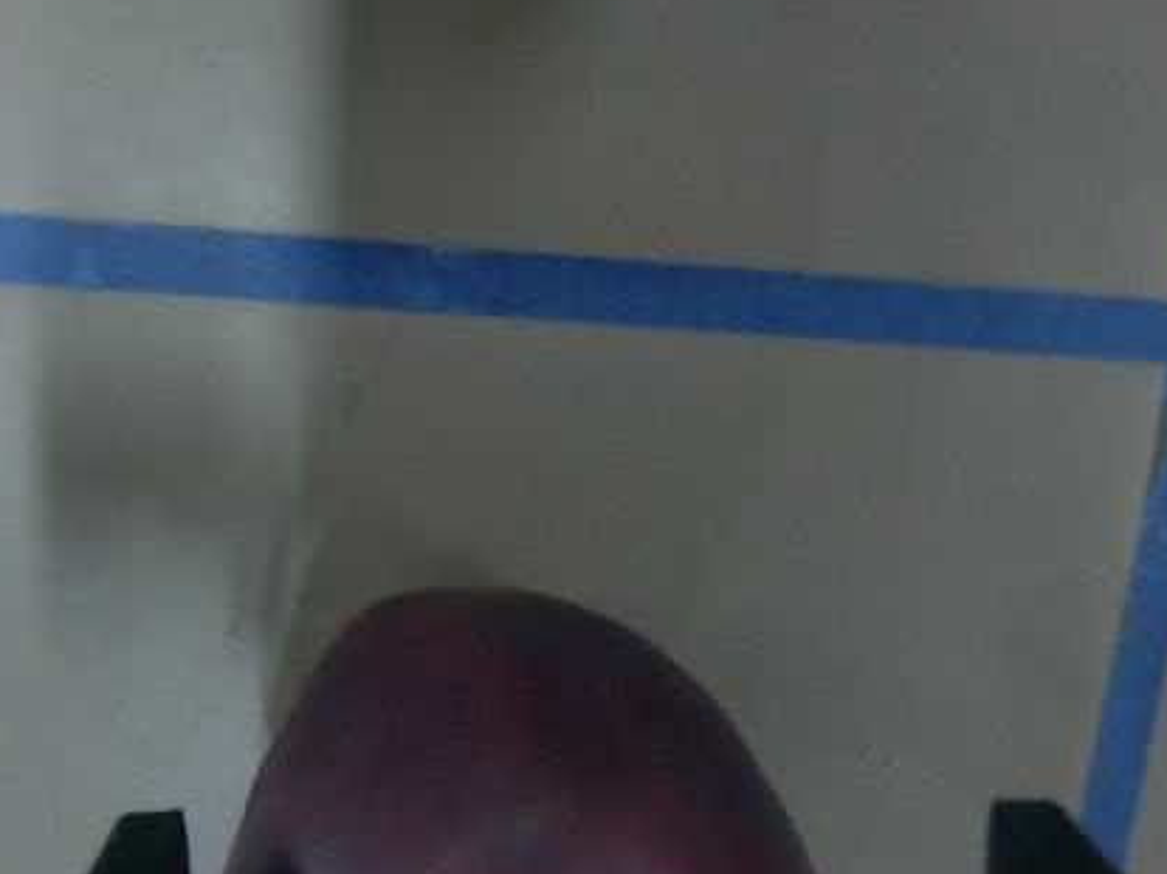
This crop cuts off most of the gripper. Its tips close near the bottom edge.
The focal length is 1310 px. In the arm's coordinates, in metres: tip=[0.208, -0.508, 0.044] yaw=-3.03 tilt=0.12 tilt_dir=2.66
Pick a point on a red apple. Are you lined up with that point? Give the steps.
Red apple: pixel (511, 833)
Where the gripper would land: (579, 835)
Offset right in the image ≈ -0.010 m
Offset up in the image ≈ 0.008 m
Image right, in the arm's axes = (cos(yaw), sin(yaw)) = (cos(-3.03), sin(-3.03)) = (-0.994, -0.111)
Image up, in the arm's axes = (-sin(yaw), cos(yaw)) = (0.111, -0.994)
Move = offset right · image right + offset up · image up = -0.010 · (-0.994, -0.111) + 0.008 · (0.111, -0.994) = (0.011, -0.007) m
Goal = tip + move = (0.208, -0.508) + (0.011, -0.007) = (0.219, -0.515) m
Length of the move = √(0.011² + (-0.007)²) = 0.013 m
Lined up (within 0.02 m)? 0.013 < 0.02, so yes
